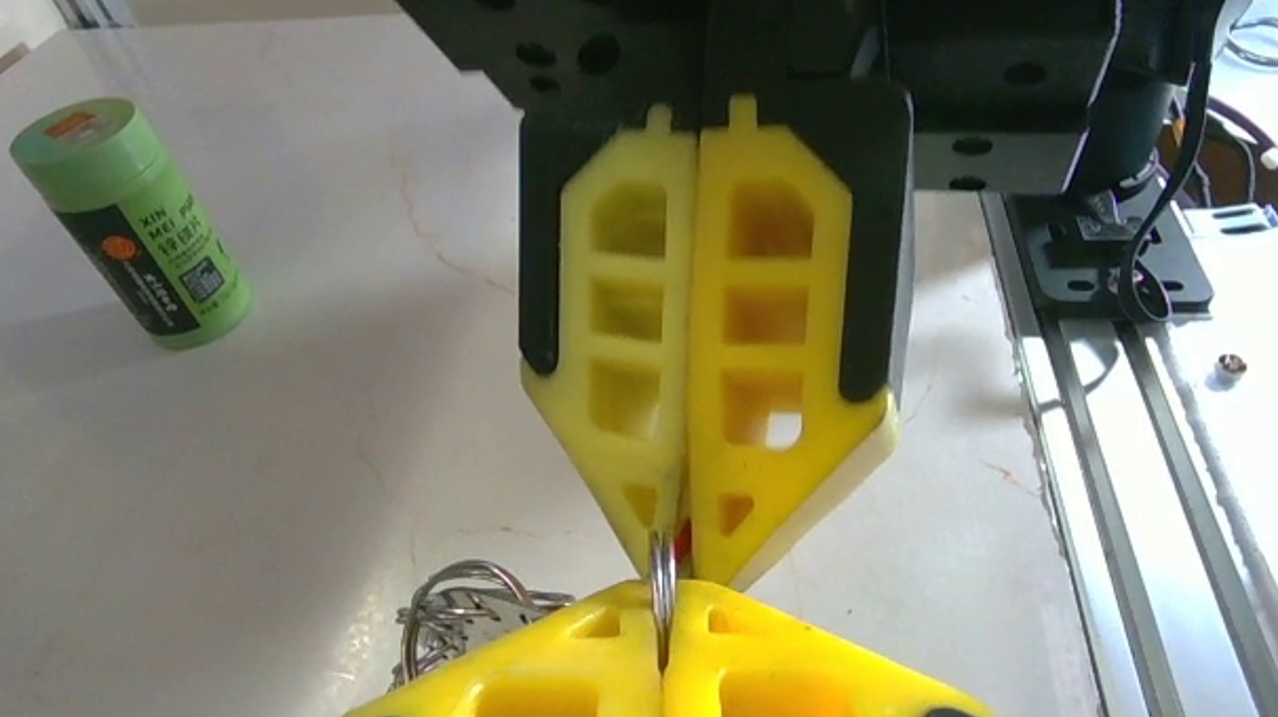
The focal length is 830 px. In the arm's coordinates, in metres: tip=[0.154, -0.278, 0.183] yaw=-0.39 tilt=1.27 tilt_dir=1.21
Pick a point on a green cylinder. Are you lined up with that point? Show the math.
Green cylinder: at (136, 228)
Where the gripper would land if it went straight down: below the image
Offset right in the image: about -0.231 m
Offset up in the image: about 0.233 m
Image right, in the arm's axes = (cos(yaw), sin(yaw)) = (cos(-0.39), sin(-0.39)) = (0.925, -0.380)
Image up, in the arm's axes = (-sin(yaw), cos(yaw)) = (0.380, 0.925)
Move = offset right * image right + offset up * image up = -0.231 * (0.925, -0.380) + 0.233 * (0.380, 0.925) = (-0.125, 0.303) m
Goal = tip + move = (0.154, -0.278) + (-0.125, 0.303) = (0.029, 0.025) m
Length of the move = sqrt((-0.125)^2 + 0.303^2) = 0.328 m
Lined up (within 0.02 m)? 0.328 >= 0.02, so no
